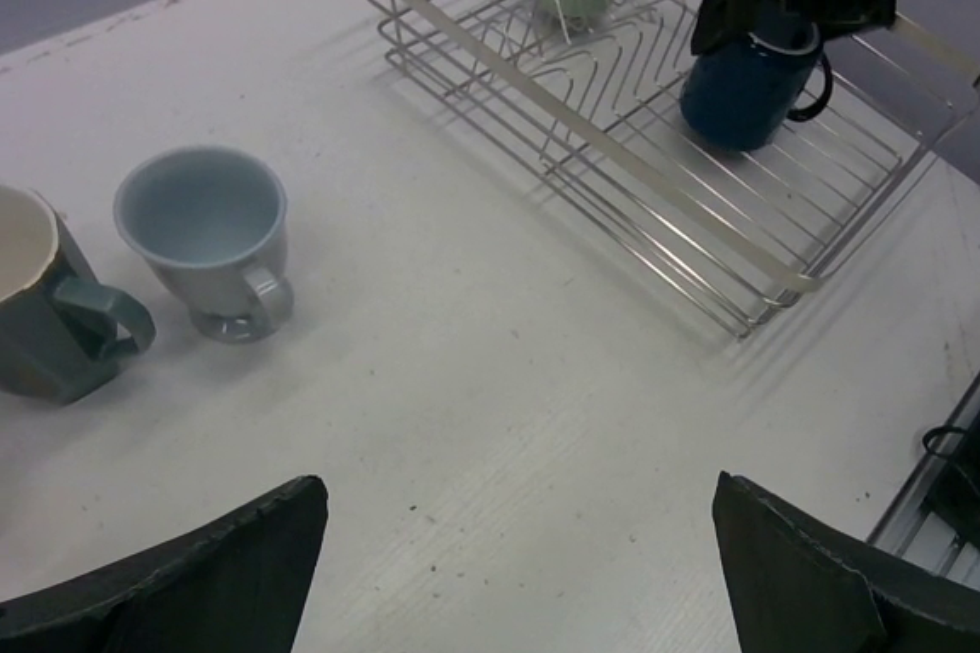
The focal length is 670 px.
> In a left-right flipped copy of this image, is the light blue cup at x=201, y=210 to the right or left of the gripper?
right
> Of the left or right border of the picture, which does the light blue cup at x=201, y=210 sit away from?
right
